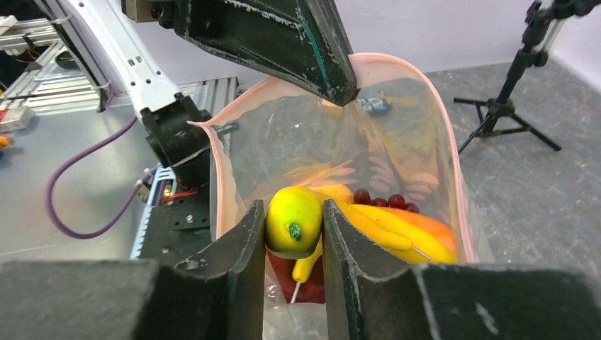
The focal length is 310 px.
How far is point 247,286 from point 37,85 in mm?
987

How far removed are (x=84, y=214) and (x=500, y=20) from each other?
2.973ft

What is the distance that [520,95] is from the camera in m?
0.589

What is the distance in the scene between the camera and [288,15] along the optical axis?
4.93 inches

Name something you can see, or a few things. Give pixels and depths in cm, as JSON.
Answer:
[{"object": "banana", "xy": [293, 227], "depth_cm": 11.4}]

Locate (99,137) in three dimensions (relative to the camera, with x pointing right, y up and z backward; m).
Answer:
(-0.401, 0.069, -0.612)

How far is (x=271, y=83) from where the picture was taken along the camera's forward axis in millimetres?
154

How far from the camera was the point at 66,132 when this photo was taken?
2.076ft

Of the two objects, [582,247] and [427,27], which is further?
[427,27]

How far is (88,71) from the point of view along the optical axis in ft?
2.124

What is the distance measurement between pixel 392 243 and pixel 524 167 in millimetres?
376

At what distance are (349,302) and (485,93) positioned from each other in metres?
0.671

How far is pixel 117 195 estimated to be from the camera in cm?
50.4

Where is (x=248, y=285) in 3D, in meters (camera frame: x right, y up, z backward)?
(-0.013, -0.028, -0.076)

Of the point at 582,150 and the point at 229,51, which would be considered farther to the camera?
the point at 582,150

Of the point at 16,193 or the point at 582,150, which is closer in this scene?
the point at 582,150

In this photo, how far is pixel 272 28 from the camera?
5.18 inches

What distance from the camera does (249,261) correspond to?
78mm
